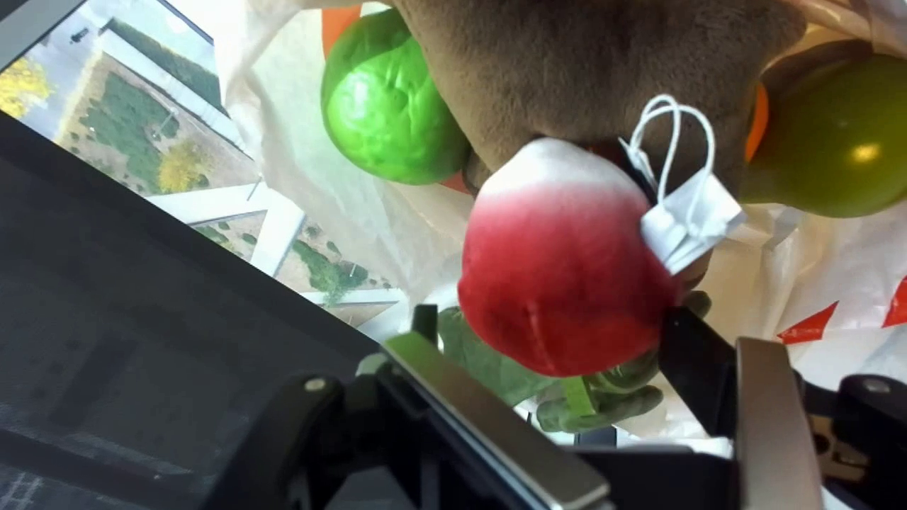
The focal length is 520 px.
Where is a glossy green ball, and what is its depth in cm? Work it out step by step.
Location: (394, 99)
Endpoints: (344, 31), (421, 185)
Span in pixels = √((421 − 344)² + (185 − 31)²) = 172 px
True span ≈ 6.7 cm
Distance from the camera = focal length × true span ÷ span in pixels = 520 × 6.7 ÷ 172 = 20.3 cm
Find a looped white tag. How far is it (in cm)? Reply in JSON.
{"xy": [691, 222], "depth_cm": 13.5}
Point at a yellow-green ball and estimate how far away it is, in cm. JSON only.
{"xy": [837, 142], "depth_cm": 20.0}
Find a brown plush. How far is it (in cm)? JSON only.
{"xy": [602, 64], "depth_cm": 15.2}
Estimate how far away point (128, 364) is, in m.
0.761
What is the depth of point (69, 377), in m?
0.716
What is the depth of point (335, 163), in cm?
25.1
